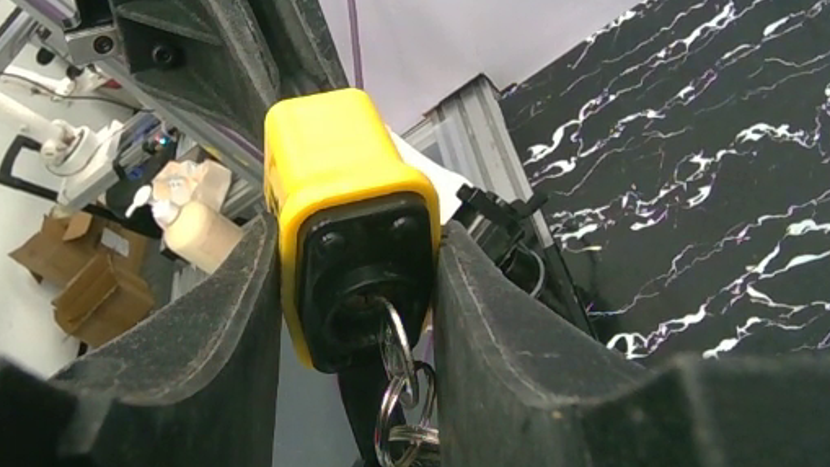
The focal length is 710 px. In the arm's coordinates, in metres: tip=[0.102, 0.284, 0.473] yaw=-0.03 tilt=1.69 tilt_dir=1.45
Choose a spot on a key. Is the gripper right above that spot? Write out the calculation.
Key: pixel (388, 317)
Where the gripper would land: below the picture
Error right in the picture: about 0.013 m
Error up in the picture: about -0.028 m, after correcting for the viewing angle (in raw pixels, the point is above the landing spot)
Picture right, in the arm's axes = (cos(yaw), sin(yaw)) = (cos(-0.03), sin(-0.03)) = (1.000, -0.030)
Picture up, in the arm's axes = (-sin(yaw), cos(yaw)) = (0.030, 1.000)
Move = error right * picture right + error up * picture up = 0.013 * (1.000, -0.030) + (-0.028) * (0.030, 1.000) = (0.012, -0.028) m
Goal = tip + move = (0.102, 0.284) + (0.012, -0.028) = (0.114, 0.256) m
Distance to move = sqrt(0.012^2 + (-0.028)^2) = 0.030 m
Lined up (within 0.02 m)? 0.030 >= 0.02, so no
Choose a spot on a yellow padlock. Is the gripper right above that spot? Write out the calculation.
Yellow padlock: pixel (338, 170)
Where the gripper would land: below the picture
Error right in the picture: about 0.018 m
Error up in the picture: about -0.010 m, after correcting for the viewing angle (in raw pixels, the point is above the landing spot)
Picture right, in the arm's axes = (cos(yaw), sin(yaw)) = (cos(-0.03), sin(-0.03)) = (1.000, -0.030)
Picture up, in the arm's axes = (-sin(yaw), cos(yaw)) = (0.030, 1.000)
Move = error right * picture right + error up * picture up = 0.018 * (1.000, -0.030) + (-0.010) * (0.030, 1.000) = (0.018, -0.011) m
Goal = tip + move = (0.102, 0.284) + (0.018, -0.011) = (0.120, 0.273) m
Distance to move = sqrt(0.018^2 + (-0.011)^2) = 0.021 m
Lined up (within 0.02 m)? 0.021 >= 0.02, so no
